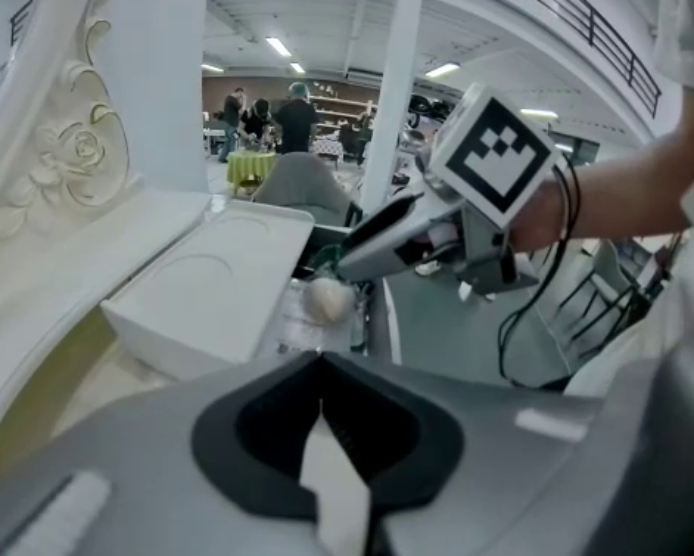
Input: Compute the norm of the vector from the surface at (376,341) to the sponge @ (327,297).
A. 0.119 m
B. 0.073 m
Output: B
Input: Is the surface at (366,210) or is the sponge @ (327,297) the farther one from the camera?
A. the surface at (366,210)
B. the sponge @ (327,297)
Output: A
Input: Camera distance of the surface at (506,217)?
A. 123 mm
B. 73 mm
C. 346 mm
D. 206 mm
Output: A
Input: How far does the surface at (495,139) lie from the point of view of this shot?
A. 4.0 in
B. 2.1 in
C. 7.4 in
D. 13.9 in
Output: A
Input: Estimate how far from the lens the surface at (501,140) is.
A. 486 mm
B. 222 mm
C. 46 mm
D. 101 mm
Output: D
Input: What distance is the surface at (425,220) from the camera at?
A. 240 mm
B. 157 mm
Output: B
